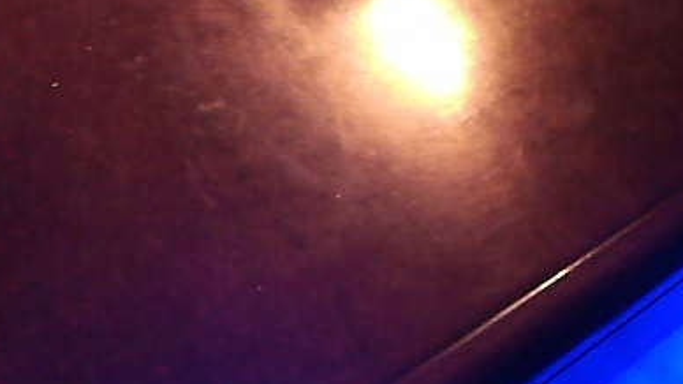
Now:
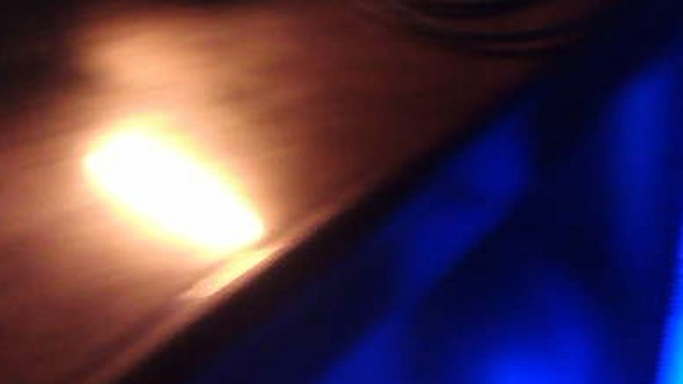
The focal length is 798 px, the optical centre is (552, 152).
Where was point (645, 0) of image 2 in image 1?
out of view
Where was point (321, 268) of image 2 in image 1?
out of view
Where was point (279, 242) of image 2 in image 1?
[657, 216]
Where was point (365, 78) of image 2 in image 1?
out of view
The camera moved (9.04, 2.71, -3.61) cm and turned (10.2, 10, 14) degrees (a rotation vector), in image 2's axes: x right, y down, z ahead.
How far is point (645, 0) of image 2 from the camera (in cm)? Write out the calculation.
Same point in image 1: out of view, so can't triangulate
Estimated depth ≈ 42.4 cm
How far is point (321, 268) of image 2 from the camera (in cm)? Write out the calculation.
Same point in image 1: out of view, so can't triangulate
Estimated depth ≈ 27.2 cm
